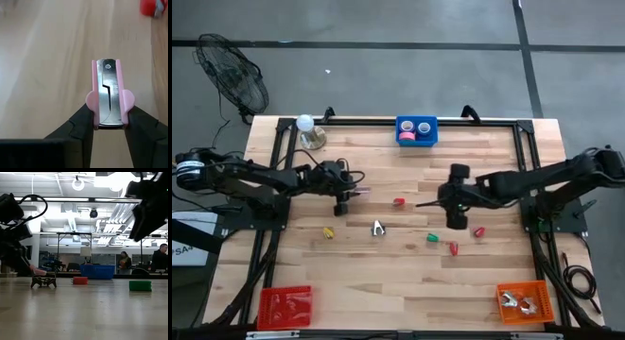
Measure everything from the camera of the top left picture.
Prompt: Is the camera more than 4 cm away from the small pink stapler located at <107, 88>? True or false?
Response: True

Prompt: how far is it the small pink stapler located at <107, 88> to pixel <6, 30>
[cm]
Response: ~16.9 cm

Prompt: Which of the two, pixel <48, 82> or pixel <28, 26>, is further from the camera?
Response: Pixel <28, 26>

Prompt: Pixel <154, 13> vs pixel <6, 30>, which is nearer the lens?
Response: Pixel <154, 13>

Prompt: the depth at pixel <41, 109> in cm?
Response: ~14.5 cm

